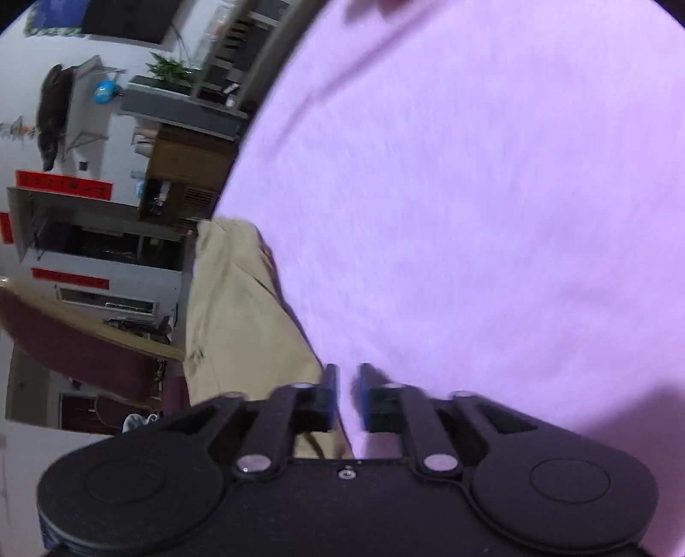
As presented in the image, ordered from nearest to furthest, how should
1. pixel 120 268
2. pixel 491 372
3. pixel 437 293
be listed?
pixel 491 372 → pixel 437 293 → pixel 120 268

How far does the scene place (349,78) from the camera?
0.173 m

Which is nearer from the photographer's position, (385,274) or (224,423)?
(224,423)

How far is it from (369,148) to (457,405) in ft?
0.409

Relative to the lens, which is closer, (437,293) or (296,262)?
(437,293)

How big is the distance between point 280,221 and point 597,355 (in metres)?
0.209

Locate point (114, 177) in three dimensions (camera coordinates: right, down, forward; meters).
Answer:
(-1.981, -1.000, 2.013)

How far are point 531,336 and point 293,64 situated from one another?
1.121ft

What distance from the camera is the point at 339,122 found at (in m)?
0.175

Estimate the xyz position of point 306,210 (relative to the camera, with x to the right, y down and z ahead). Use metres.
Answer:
(-0.026, -0.053, 0.191)

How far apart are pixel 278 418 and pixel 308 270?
0.384 feet

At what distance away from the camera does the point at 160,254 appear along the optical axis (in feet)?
11.309

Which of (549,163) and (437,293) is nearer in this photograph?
(549,163)

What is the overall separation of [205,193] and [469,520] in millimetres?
2527

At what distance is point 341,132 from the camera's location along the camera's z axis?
17.1 cm

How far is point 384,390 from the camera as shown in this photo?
9.6 cm

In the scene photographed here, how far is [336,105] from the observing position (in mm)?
182

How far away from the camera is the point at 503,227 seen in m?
0.088

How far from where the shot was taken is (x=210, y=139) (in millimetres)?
1951

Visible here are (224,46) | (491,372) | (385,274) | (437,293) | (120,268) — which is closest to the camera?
(491,372)

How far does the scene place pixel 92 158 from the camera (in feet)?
5.845

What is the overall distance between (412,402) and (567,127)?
95 millimetres

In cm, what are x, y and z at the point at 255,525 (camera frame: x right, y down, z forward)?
(-1.5, 3.7, 4.0)
